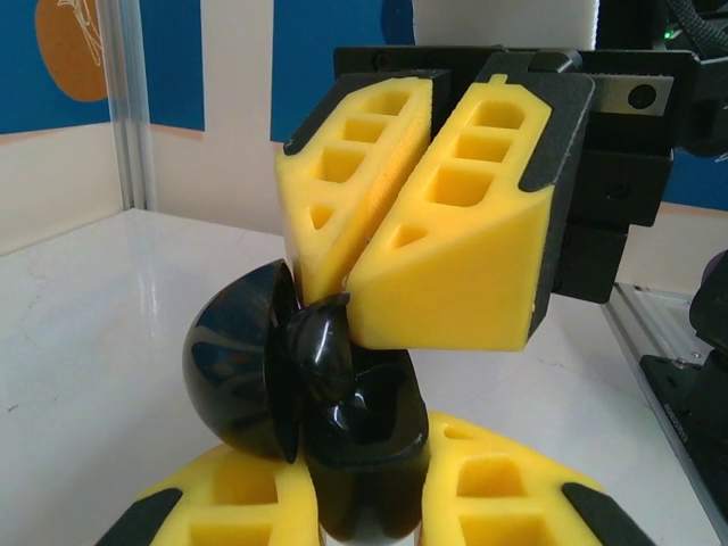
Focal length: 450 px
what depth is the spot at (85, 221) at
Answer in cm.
68.4
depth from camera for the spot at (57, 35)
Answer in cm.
58.2
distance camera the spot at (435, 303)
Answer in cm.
7.7
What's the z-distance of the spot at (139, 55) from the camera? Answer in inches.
26.8
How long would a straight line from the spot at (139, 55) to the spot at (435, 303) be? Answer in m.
0.779
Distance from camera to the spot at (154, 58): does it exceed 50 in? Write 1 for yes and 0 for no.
0
